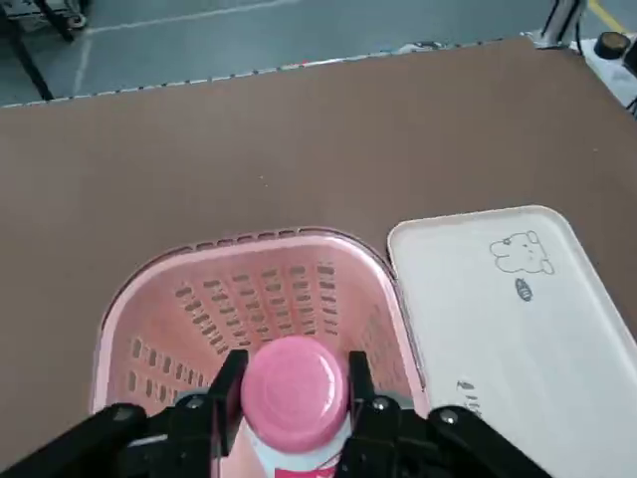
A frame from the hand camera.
> Report the depth value at pixel [83, 34].
2.094 meters
> Camera distance of pixel [316, 214]?
0.497 meters
> So which is further, pixel [443, 437] or pixel [326, 188]?
Pixel [326, 188]
> Which of these is closer to the viewer: pixel [118, 342] or pixel [337, 23]?
Pixel [118, 342]
> If you stretched a string from pixel [326, 188] straight to pixel [83, 34], how long would it be?
2.311 meters
> the depth at pixel [621, 350]?
0.390 meters
> how far between pixel [621, 350] and pixel [118, 342]
0.463 meters
